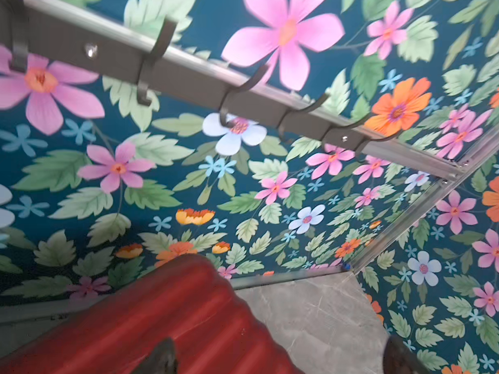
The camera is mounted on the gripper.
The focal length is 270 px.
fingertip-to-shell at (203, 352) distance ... 16.9 cm
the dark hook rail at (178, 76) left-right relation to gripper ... left
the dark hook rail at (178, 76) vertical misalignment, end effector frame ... up 6.8 cm
